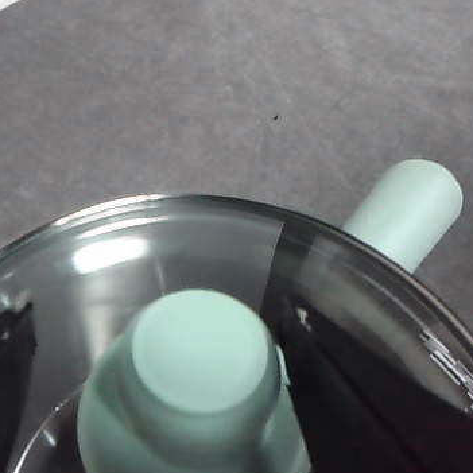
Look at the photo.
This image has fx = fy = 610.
Along where the gripper points, the separation between its tips and the lid near (88, 270) is 6.8 cm.
To line the gripper up with the lid near (88, 270), it needs to move 2.3 cm left.
